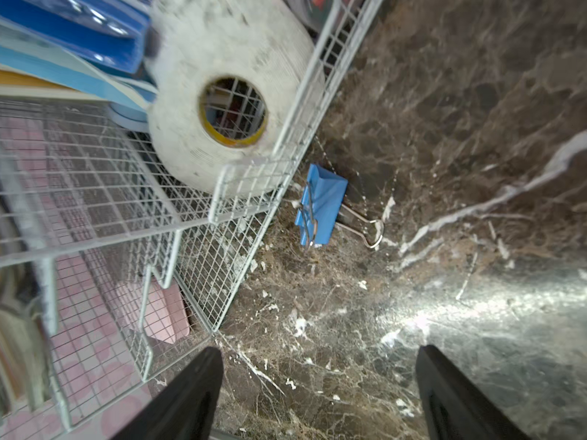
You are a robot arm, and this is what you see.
In gripper-forward terms, how far away is the flat pink case at pixel (164, 308) from the tips? Measure in centimeters.
19.8 centimeters

For alignment with the flat pink case at pixel (164, 308), what lateral step should the arm take? Measure in centimeters.
left: 22.0 centimeters

